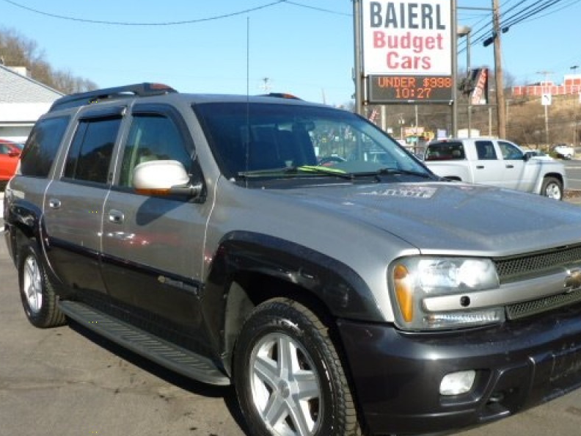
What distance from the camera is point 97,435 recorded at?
3728 mm

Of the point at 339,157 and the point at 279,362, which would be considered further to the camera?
the point at 339,157

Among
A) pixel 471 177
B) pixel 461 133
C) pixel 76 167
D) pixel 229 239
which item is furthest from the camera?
pixel 461 133

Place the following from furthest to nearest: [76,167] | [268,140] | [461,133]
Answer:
[461,133] > [76,167] > [268,140]

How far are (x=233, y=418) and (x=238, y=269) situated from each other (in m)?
1.10

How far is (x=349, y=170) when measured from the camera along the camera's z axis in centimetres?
412

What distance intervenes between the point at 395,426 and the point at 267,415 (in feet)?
2.65

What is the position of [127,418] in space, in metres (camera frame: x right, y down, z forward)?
(-0.97, 1.19, 3.97)

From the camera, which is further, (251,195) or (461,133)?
(461,133)

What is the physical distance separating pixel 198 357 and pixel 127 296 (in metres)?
0.85

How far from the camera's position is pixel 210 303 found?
3.53 m

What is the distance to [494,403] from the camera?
278cm

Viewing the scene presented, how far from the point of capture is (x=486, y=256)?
2809 millimetres

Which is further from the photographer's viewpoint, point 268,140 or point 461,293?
point 268,140

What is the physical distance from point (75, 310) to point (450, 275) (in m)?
3.30

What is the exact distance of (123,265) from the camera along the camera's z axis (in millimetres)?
4270

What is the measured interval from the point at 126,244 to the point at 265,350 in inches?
54.0

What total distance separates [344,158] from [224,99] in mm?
858

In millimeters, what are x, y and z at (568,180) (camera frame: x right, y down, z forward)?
(11389, -1524, 27001)

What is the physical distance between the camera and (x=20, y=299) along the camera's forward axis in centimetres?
710

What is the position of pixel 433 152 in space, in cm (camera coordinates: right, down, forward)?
(367, -169, 1710)

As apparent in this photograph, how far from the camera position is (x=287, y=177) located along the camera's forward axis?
3826 millimetres

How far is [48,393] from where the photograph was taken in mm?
4429
